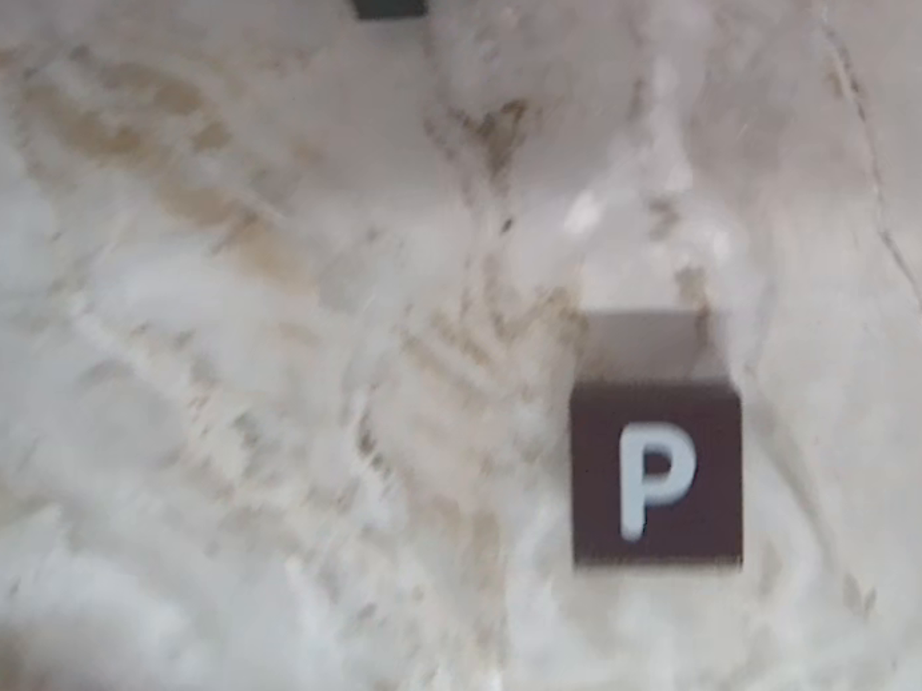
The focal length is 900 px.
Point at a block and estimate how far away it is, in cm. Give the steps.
Pixel: (655, 434)
Endpoints: (571, 473), (742, 473)
Span in the image = 742 - 571 = 171 px
True span ≈ 2.9 cm
Depth = focal length · true span / span in the image = 900 · 2.9 / 171 = 15.3 cm
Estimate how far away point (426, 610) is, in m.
0.173
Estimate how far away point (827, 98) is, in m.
0.162
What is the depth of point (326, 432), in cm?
17.1
